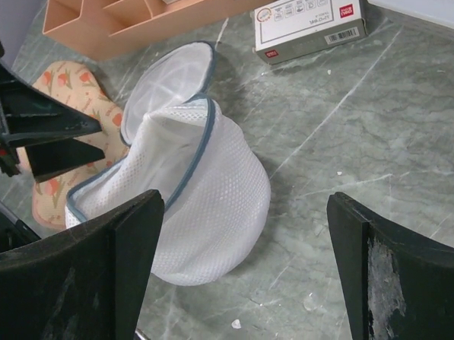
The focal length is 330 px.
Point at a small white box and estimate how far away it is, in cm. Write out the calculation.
Location: (312, 20)
Edge pixels: (255, 37), (361, 5)
Size in pixels = sqrt((361 - 255)**2 + (37 - 5)**2) = 111 px
Actual size ~ 11.0 cm
Distance = focal length * actual size / size in pixels = 330 * 11.0 / 111 = 32.7 cm
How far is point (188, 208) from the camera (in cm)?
26.4
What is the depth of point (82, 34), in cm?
46.1
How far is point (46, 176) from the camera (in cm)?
37.3
